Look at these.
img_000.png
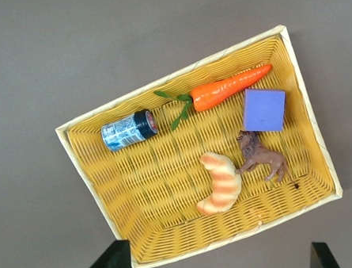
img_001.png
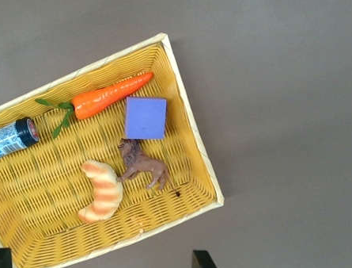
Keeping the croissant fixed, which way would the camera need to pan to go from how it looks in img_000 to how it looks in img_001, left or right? right
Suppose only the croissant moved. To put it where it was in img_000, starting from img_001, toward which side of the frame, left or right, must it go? right
